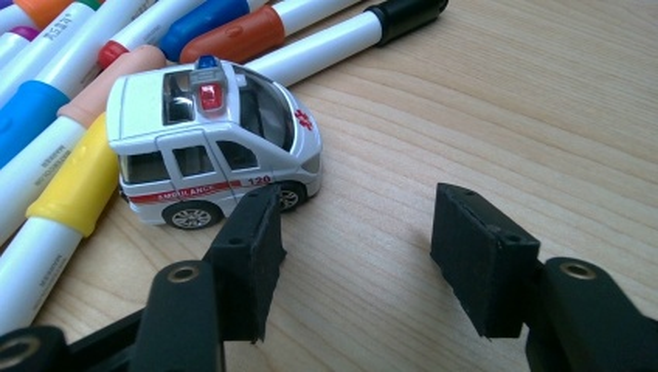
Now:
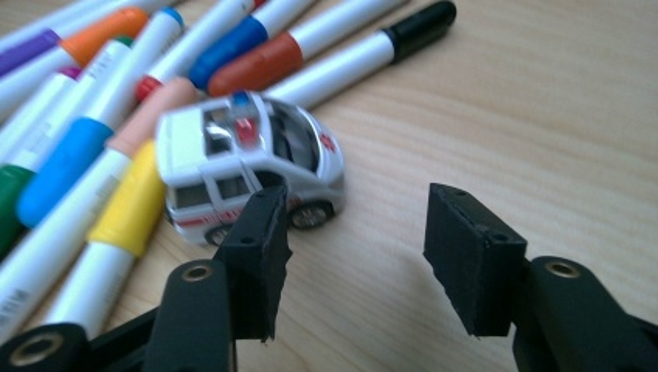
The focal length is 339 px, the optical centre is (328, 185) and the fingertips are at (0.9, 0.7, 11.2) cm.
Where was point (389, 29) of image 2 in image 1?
[378, 8]
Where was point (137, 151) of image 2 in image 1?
[93, 120]
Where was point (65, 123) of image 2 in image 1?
[12, 86]
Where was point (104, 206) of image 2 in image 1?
[49, 178]
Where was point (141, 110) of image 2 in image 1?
[101, 76]
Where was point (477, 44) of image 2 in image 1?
[468, 31]
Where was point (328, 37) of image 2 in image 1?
[312, 15]
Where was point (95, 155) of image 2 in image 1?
[47, 124]
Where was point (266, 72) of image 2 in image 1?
[243, 45]
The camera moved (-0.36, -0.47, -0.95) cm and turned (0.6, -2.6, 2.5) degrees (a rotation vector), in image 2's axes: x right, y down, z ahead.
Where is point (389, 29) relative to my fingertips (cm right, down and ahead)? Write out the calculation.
Match in image 1: (378, 8)
Lens distortion: small
With the camera's turn undone = (378, 8) rotated by (-0.6, 2.6, -2.5) degrees = (386, 9)
Parallax in y = 9 − 29 = -20 px
Pixels from centre = 9 − 185 = -176 px
Depth = (focal length × move down − pixels from centre × move ahead) ÷ parallax = (339 × (-0.47) − (-176) × (-0.95)) ÷ (-20) = (-159.33 − 167.2) ÷ (-20) = -326.53 ÷ (-20) = 16.3 cm
Right of the camera = (x − centre x) × depth ÷ focal length = (389 − 328) × 16.3 ÷ 339 = 2.9 cm
Down from the camera = (y − centre y) × depth ÷ focal length = (29 − 185) × 16.3 ÷ 339 = -7.5 cm
Offset = (right, down, depth) − fingertips = (2.9, -7.5, 16.3) − (0.9, 0.7, 11.2) = (2.0, -8.2, 5.1) cm
Would the fingertips close on that exact spot? no
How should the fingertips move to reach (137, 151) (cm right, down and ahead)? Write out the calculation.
Match in image 1: (93, 120)
Lens distortion: small
With the camera's turn undone = (93, 120) rotated by (-0.6, 2.6, -2.5) degrees = (113, 135)
Parallax in x = 113 − 137 = -24 px
Pixels from centre = 113 − 328 = -215 px
Depth = (focal length × move right − pixels from centre × move ahead) ÷ parallax = (339 × (-0.36) − (-215) × (-0.95)) ÷ (-24) = (-122.04 − 204.25) ÷ (-24) = -326.29 ÷ (-24) = 13.6 cm
Right of the camera = (x − centre x) × depth ÷ focal length = (137 − 328) × 13.6 ÷ 339 = -7.7 cm
Down from the camera = (y − centre y) × depth ÷ focal length = (151 − 185) × 13.6 ÷ 339 = -1.4 cm
Offset = (right, down, depth) − fingertips = (-7.7, -1.4, 13.6) − (0.9, 0.7, 11.2) = (-8.6, -2.1, 2.4) cm
Would the fingertips close on that exact spot? no
